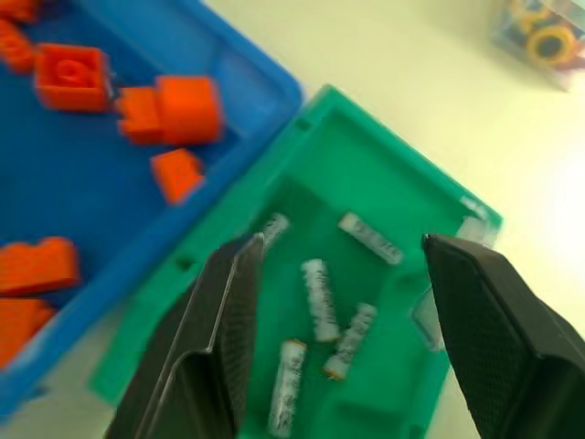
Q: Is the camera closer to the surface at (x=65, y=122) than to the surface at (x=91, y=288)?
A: Nope.
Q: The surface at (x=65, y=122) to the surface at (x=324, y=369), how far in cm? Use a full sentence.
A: The distance of the surface at (x=65, y=122) from the surface at (x=324, y=369) is about 20.8 cm.
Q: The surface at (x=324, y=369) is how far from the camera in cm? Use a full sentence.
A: By my estimate, the surface at (x=324, y=369) is 20.8 cm from the camera.
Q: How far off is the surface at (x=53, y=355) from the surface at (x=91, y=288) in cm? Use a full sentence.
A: The 3D distance between the surface at (x=91, y=288) and the surface at (x=53, y=355) comes to 2.6 cm.
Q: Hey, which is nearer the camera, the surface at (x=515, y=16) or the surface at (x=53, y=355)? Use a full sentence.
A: In the depth comparison of the surface at (x=515, y=16) and the surface at (x=53, y=355), the closer one is the surface at (x=53, y=355).
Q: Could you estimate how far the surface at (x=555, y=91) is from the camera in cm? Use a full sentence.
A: Looking through the camera, the surface at (x=555, y=91) is about 38.7 cm away.
